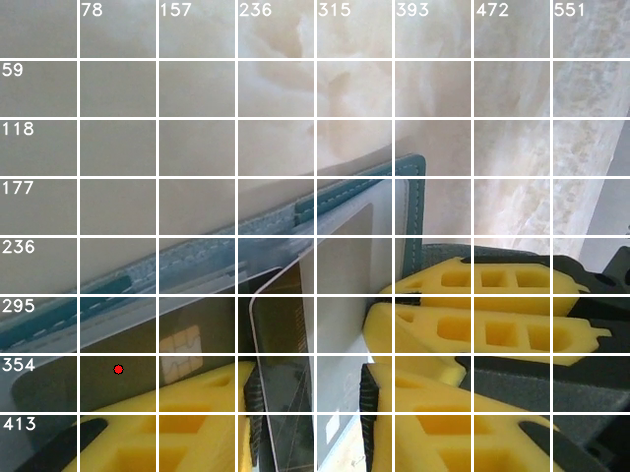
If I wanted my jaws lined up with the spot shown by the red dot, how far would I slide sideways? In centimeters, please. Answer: 3.5 centimeters left
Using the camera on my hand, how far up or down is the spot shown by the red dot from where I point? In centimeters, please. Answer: 2.0 centimeters up
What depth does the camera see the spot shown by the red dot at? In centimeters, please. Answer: about 7.0 centimeters
